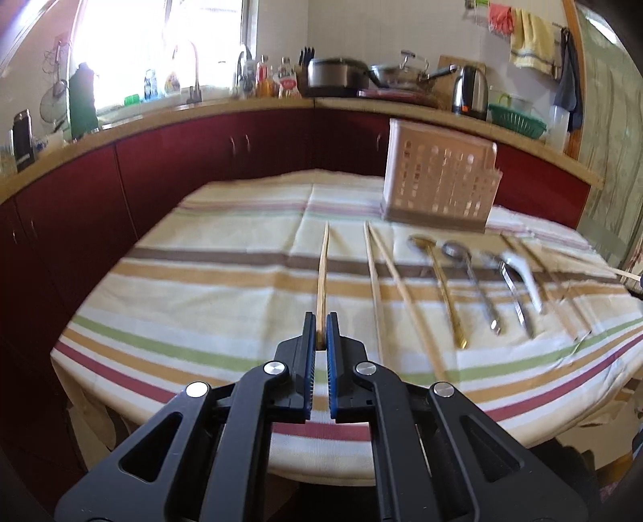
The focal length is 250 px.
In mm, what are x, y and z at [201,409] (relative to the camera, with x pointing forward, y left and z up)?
(48, 30, -37)

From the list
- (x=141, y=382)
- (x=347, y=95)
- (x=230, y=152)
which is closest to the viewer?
(x=141, y=382)

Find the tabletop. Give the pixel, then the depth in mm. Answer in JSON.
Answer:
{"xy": [225, 289], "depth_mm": 228}

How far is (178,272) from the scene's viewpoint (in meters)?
0.244

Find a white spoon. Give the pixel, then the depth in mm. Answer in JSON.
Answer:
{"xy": [526, 277], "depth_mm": 236}

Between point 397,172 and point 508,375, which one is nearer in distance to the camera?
point 508,375

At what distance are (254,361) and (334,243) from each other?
0.175 m

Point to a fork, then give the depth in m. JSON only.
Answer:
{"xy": [517, 297], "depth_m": 0.221}

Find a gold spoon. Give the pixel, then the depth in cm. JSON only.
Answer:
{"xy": [442, 289], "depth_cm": 23.4}

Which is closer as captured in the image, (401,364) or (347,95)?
(401,364)

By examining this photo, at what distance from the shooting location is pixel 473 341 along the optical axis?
0.182 m

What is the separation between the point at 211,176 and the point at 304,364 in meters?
0.762

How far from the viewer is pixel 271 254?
0.908 ft

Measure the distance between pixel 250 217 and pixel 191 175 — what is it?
1.444 ft

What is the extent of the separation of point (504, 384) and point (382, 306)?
5.34 inches

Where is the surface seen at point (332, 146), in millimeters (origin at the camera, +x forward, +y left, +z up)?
(949, -46, 465)

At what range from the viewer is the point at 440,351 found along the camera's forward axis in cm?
17.6

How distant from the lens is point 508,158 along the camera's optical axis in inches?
21.33

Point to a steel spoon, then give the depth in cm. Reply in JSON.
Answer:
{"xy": [493, 322], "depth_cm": 19.7}

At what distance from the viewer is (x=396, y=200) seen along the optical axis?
0.338m

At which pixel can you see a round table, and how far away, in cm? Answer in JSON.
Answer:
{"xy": [120, 341], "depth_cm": 16.1}

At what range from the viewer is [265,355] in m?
0.173

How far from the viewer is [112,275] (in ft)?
0.754
